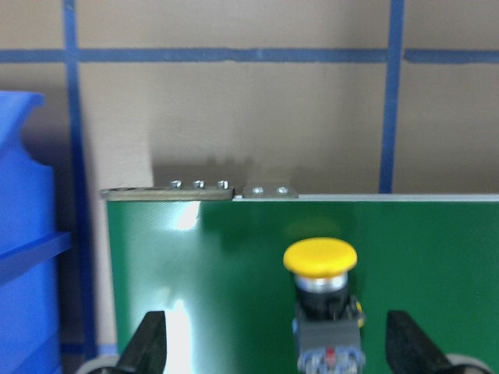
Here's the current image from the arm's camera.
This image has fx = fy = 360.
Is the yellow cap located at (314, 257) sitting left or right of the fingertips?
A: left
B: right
B
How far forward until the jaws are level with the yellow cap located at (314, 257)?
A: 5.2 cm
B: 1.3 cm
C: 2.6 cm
A
